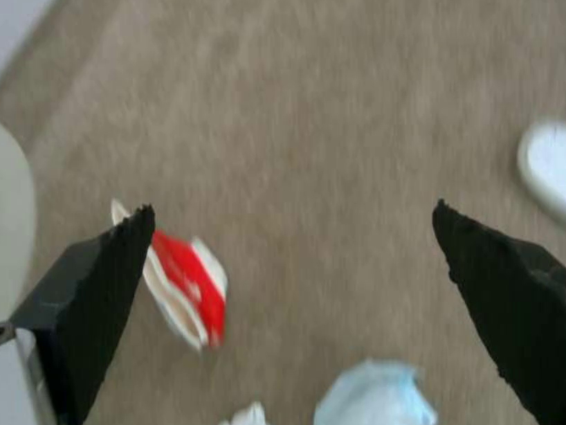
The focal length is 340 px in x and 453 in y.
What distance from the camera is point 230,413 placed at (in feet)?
1.157

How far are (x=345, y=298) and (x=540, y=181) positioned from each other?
235mm

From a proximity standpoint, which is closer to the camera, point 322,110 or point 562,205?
point 562,205

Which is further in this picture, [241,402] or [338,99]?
[338,99]

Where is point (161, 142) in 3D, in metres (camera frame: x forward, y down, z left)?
(0.495, -0.078, 0.182)

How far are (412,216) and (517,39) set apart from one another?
25.1 cm

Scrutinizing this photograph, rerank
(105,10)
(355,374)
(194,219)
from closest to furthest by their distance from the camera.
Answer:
(355,374), (194,219), (105,10)

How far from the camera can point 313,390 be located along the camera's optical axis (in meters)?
0.351

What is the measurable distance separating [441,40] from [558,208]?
22.3cm

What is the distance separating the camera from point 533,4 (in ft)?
1.596

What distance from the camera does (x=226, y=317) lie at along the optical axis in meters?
0.390

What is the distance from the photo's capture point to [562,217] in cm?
37.8

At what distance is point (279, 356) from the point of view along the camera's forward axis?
0.367 meters

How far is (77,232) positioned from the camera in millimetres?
461

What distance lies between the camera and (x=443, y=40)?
1.599 ft

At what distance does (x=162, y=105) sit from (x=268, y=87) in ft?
0.557

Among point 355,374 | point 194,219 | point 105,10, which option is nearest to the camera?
point 355,374

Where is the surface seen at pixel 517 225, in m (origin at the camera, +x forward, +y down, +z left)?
(0.383, 0.011, -0.259)

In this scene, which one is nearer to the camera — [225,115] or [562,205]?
[562,205]

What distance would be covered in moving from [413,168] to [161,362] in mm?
350

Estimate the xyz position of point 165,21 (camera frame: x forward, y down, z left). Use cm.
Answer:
(59.1, -25.5, 21.1)

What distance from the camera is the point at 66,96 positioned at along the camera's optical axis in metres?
0.560

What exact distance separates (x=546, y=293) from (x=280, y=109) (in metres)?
0.430
